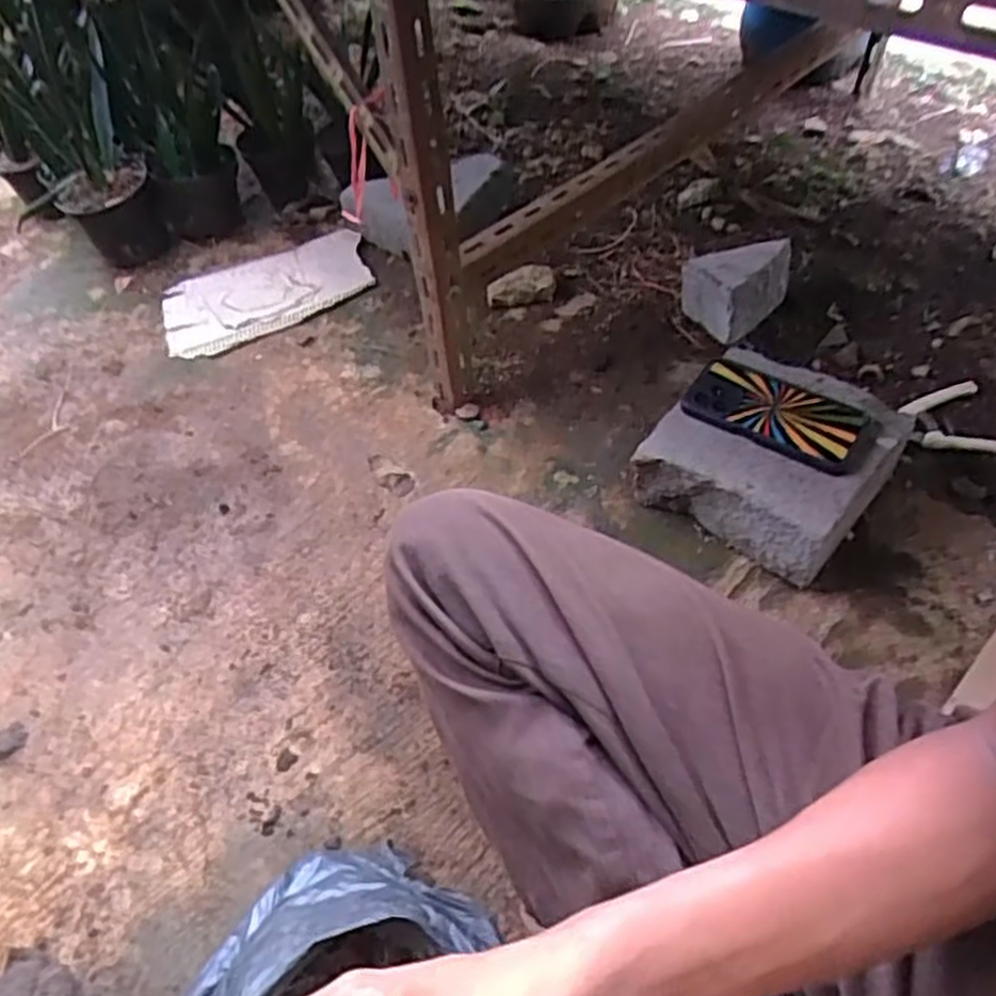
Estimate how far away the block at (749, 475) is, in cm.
82.4
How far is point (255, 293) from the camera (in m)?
1.147
